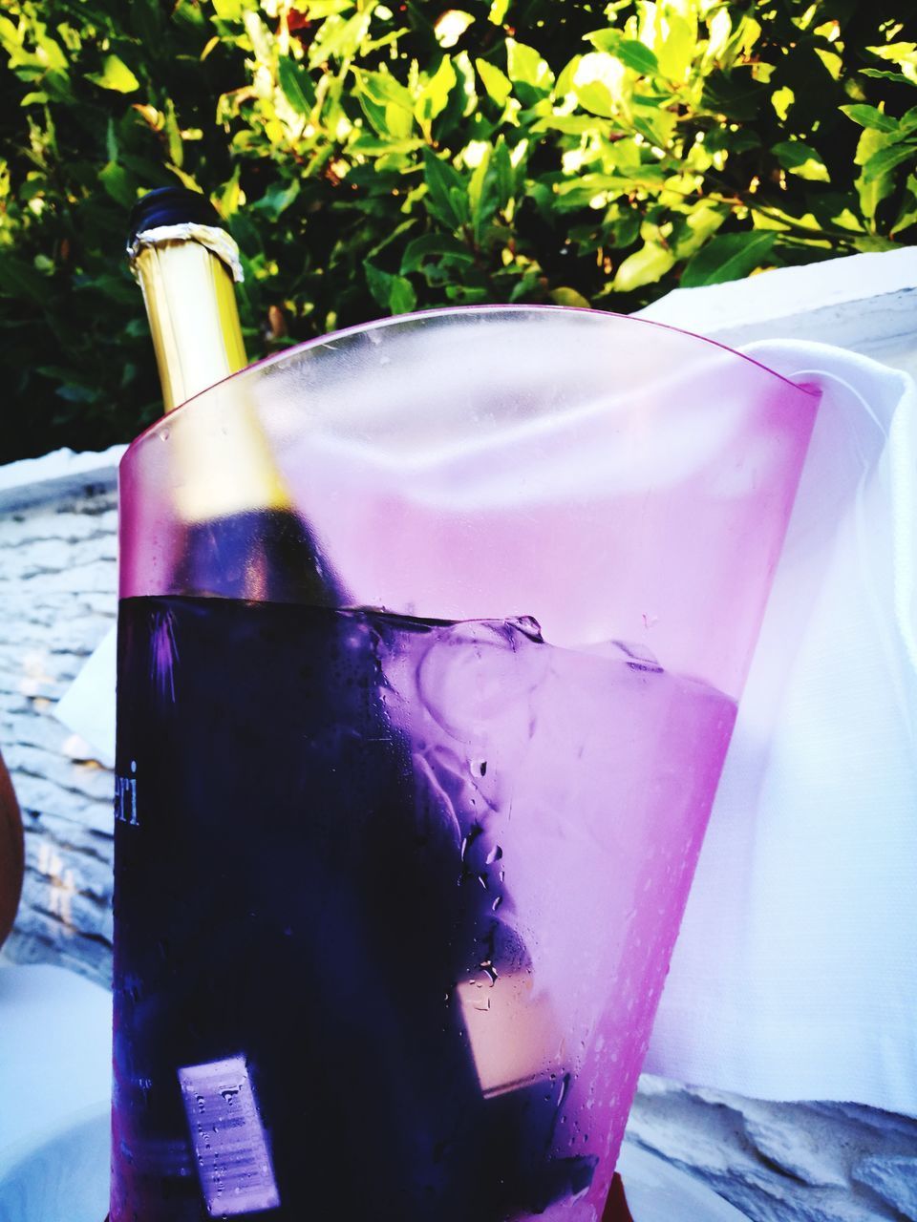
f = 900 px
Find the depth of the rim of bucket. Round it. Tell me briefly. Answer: 25 cm from the camera.
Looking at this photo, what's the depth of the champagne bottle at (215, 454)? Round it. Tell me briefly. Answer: Depth: 27 cm.
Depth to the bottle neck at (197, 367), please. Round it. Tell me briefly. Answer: Close to 36 cm.
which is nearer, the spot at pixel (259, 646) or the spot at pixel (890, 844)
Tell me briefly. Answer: The nearer one is the spot at pixel (259, 646).
